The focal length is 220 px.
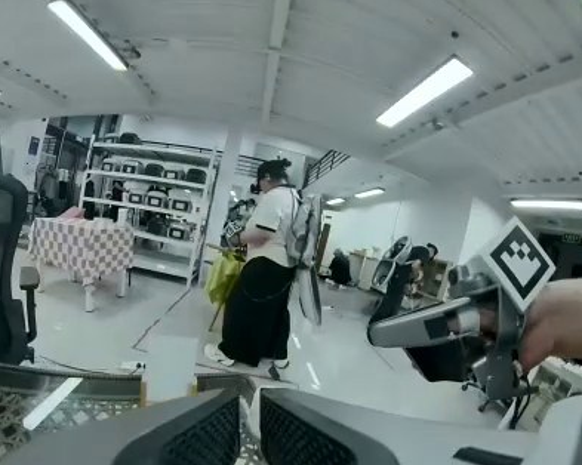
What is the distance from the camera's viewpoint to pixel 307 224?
56.69 inches

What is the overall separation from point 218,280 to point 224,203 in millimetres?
1987

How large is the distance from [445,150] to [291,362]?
144.82 inches

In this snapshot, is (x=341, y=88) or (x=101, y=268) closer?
(x=101, y=268)

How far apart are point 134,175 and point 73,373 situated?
3.289 metres

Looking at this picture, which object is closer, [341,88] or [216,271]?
[216,271]

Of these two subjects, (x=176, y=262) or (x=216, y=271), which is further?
(x=176, y=262)

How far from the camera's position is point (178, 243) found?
114.88 inches

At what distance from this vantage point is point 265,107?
3065mm

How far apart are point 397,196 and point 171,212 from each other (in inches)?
186.26

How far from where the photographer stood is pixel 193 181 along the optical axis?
118.57 inches

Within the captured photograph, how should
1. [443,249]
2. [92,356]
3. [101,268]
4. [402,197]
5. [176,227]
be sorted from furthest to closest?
[402,197] → [443,249] → [176,227] → [101,268] → [92,356]

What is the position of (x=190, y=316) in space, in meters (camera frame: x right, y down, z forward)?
(-1.024, 0.841, 2.004)

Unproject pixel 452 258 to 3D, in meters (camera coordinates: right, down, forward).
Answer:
(2.625, 0.318, 3.311)

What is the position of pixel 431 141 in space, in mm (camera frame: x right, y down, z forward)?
(2084, -1394, 3111)

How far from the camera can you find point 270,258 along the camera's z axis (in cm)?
136.5

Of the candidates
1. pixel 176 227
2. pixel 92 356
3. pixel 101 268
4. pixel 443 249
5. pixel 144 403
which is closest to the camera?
pixel 144 403

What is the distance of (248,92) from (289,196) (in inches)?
100.34

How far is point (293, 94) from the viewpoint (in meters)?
2.960

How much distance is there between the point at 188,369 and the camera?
0.325m

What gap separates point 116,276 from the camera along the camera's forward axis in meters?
2.440

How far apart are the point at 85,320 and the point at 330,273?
438.9cm

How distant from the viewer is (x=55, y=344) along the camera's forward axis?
0.864 metres
